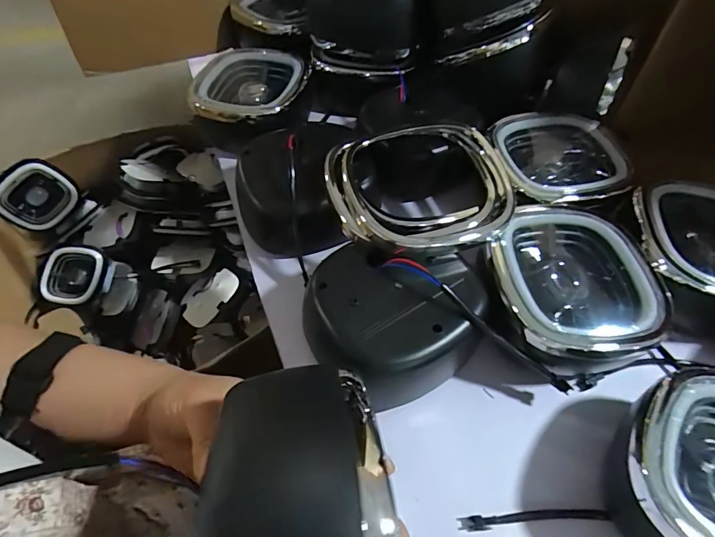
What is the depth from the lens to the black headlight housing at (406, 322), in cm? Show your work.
Edge pixels: (302, 311), (486, 311)
Real span parallel to the image plane ≈ 15.6 cm
Span in the image = 486 - 302 = 184 px
Focal length ≈ 410 px
Distance from the camera = focal length × real span / span in the image = 410 × 15.6 / 184 = 34.8 cm
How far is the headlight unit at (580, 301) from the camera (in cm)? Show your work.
Edge pixels: (500, 294), (668, 294)
Real span parallel to the image plane ≈ 15.1 cm
Span in the image = 668 - 500 = 168 px
Distance from the camera = focal length × real span / span in the image = 410 × 15.1 / 168 = 36.9 cm
